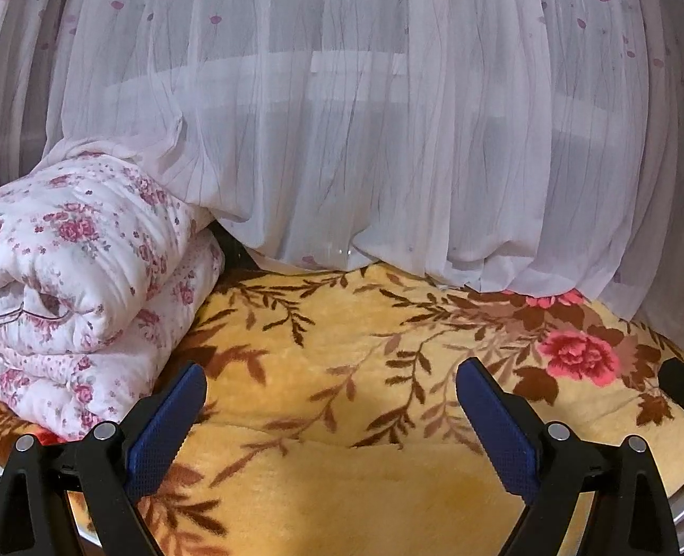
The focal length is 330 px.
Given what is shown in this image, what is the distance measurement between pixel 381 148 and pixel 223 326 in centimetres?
45.8

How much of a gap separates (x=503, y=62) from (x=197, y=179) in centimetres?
66.6

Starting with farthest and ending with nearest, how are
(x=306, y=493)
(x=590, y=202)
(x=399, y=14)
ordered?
1. (x=590, y=202)
2. (x=399, y=14)
3. (x=306, y=493)

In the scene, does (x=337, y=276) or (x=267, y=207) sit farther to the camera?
(x=337, y=276)

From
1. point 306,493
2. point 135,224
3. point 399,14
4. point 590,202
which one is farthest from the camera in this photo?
point 590,202

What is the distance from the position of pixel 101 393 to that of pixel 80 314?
9.9 centimetres

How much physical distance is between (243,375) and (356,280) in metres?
0.359

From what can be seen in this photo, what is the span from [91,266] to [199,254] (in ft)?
1.058

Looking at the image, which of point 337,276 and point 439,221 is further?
point 337,276

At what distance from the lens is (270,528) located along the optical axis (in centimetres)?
23.5

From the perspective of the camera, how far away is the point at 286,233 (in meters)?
0.675

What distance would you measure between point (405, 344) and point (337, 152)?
37.4 cm

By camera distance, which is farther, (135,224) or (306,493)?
(135,224)

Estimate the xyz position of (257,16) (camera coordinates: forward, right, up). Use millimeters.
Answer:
(458, -157, 496)

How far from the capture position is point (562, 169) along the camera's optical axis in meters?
0.615

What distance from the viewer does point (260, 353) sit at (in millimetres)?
494

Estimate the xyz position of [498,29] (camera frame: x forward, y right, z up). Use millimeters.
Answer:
(486, 338, 527)

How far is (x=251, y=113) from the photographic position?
539mm

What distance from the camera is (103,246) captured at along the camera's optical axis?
307mm

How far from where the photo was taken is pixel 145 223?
1.322ft

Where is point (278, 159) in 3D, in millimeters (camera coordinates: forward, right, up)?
(588, -121, 227)

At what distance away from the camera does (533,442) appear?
66mm

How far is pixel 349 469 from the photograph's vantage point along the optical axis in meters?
0.314
